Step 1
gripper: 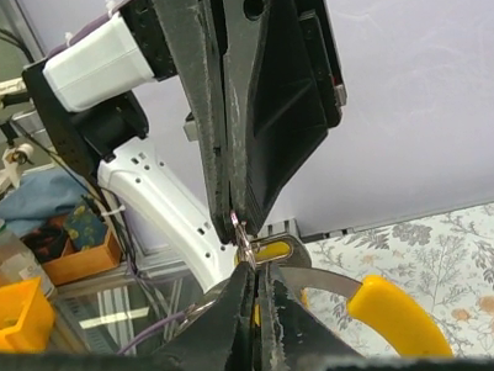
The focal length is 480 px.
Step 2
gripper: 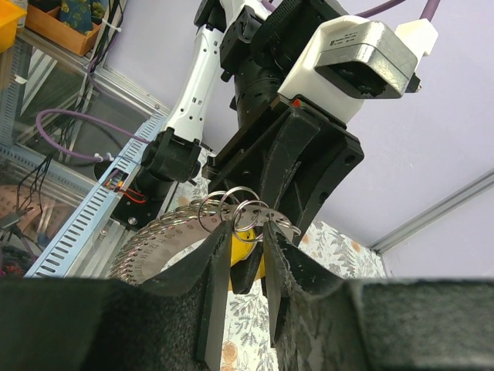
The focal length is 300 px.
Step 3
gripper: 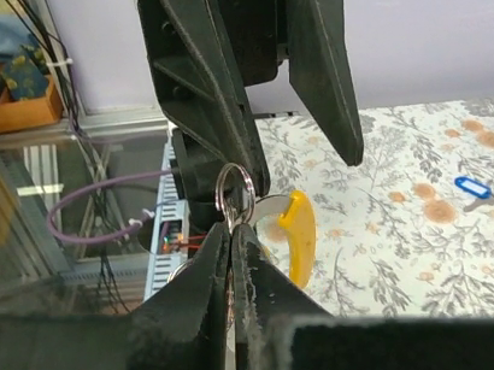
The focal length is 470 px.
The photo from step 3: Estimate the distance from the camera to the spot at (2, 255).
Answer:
60.5 centimeters
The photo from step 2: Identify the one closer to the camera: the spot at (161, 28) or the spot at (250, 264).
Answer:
The spot at (250, 264)
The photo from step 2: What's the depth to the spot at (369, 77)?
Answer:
16.1 centimeters
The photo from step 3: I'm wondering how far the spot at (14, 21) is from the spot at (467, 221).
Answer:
89.3 centimeters
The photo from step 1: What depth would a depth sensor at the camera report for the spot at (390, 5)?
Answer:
67.3 centimeters
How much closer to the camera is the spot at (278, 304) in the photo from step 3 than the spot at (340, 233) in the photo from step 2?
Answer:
85.2 centimeters
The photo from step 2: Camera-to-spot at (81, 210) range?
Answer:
48.0 centimeters
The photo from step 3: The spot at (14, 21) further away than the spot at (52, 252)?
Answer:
Yes
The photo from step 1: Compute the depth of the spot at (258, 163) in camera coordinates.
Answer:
17.3 centimeters
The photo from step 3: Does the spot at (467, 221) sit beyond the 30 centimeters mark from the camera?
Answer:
Yes
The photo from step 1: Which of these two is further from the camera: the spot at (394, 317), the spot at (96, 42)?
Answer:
The spot at (96, 42)
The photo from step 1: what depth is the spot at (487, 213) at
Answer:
71.9 centimeters
